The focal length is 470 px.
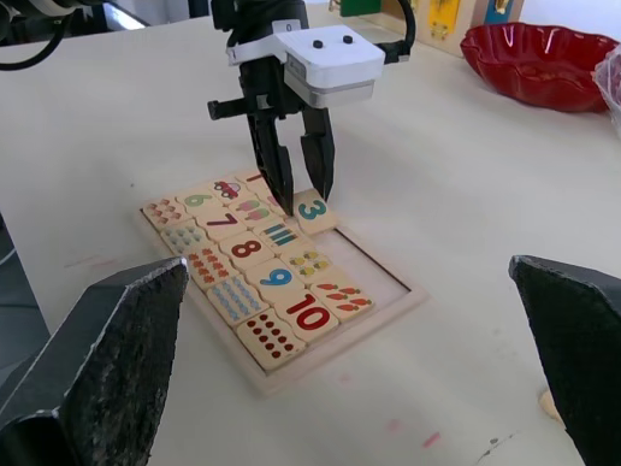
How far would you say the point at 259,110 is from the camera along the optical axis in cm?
31.2

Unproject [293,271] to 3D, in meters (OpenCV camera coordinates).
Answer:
(-0.012, 0.026, 0.313)

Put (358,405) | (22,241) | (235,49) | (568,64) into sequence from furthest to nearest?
(568,64)
(22,241)
(235,49)
(358,405)

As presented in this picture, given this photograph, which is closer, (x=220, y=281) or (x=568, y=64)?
(x=220, y=281)

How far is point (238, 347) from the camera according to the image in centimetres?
26.5

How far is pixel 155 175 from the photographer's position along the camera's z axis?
0.407 meters

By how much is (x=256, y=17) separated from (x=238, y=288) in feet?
0.549

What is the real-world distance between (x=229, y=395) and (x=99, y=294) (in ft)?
0.616

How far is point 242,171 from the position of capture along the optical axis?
0.407 metres

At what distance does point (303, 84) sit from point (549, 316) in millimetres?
196

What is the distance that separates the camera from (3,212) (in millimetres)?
361

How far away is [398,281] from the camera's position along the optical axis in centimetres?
31.4

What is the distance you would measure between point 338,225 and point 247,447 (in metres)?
0.180

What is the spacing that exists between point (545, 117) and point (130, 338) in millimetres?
555

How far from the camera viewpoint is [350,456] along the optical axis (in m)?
0.221

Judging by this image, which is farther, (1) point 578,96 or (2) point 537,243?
(1) point 578,96

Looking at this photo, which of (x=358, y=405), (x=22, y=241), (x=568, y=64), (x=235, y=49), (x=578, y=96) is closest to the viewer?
(x=358, y=405)

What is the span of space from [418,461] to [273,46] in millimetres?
229

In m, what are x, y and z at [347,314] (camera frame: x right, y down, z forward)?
(0.022, 0.050, 0.285)

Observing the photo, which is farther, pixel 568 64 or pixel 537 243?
pixel 568 64

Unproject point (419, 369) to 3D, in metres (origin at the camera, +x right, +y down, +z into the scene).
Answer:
(0.061, 0.076, 0.261)

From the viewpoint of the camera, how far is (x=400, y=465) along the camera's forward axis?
0.716 ft

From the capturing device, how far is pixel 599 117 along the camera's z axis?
0.527 meters
